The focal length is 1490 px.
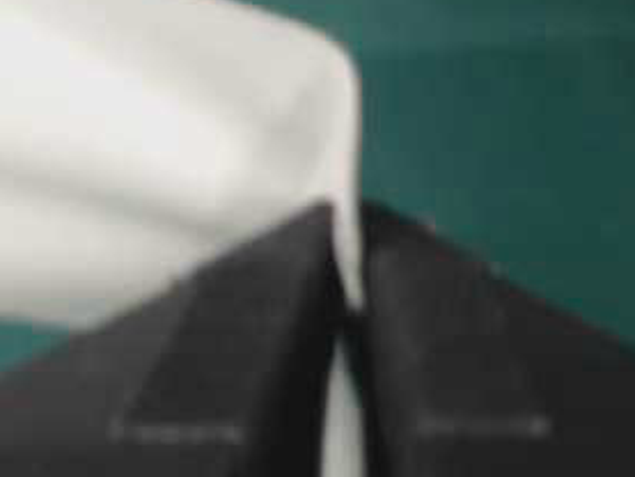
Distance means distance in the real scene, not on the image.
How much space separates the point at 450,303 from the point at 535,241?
0.32 m

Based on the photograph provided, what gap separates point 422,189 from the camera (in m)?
0.43

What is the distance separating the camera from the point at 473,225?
16.61 inches

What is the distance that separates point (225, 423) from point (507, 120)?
0.38 m

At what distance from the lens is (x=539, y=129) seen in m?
0.46

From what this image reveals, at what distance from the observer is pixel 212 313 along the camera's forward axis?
0.350ft

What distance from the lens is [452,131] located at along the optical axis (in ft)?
1.48

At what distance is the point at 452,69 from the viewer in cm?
47.1

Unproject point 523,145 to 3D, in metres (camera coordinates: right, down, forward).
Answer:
(0.063, -0.028, 0.451)

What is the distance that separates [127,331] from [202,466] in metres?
0.03

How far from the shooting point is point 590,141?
0.46 meters

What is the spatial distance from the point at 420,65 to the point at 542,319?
0.37 m

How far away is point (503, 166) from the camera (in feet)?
1.45

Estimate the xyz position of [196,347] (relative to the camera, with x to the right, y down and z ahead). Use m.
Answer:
(-0.008, 0.007, 0.099)

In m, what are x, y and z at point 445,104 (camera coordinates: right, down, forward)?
(0.040, -0.041, 0.458)

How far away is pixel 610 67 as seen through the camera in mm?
485
